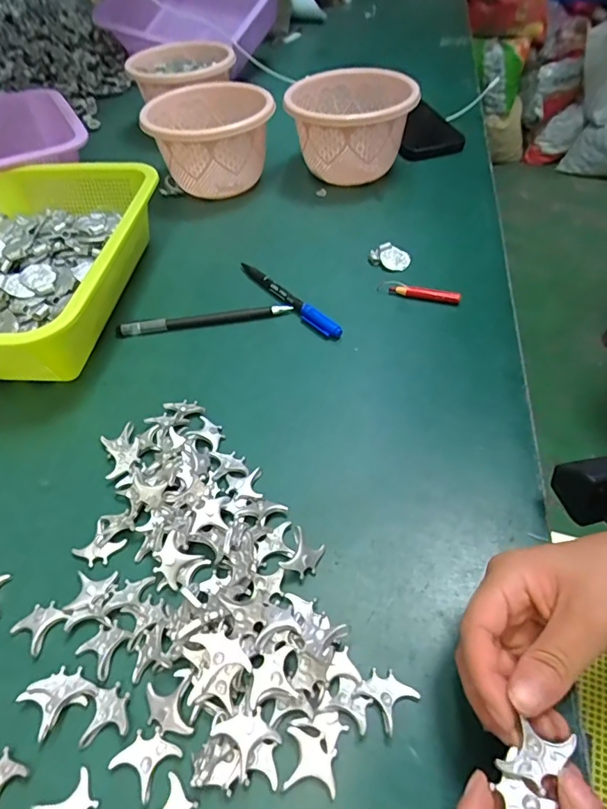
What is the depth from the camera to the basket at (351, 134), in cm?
56.9
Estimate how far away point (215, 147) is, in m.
0.518
